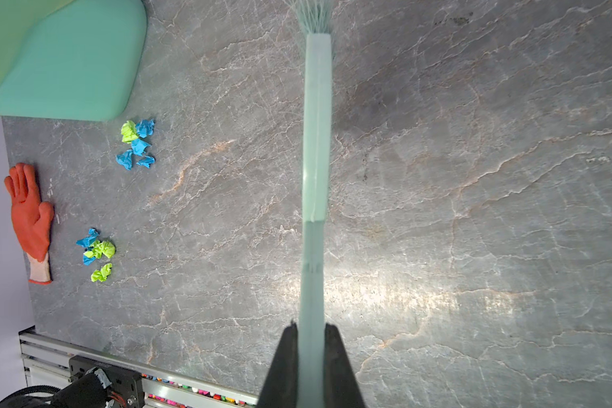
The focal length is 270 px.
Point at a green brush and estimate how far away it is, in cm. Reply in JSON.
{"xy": [318, 158], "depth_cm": 9.9}
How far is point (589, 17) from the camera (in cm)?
18.9
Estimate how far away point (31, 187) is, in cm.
51.2
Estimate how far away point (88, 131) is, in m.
0.44
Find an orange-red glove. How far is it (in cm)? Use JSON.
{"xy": [31, 212], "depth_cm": 51.2}
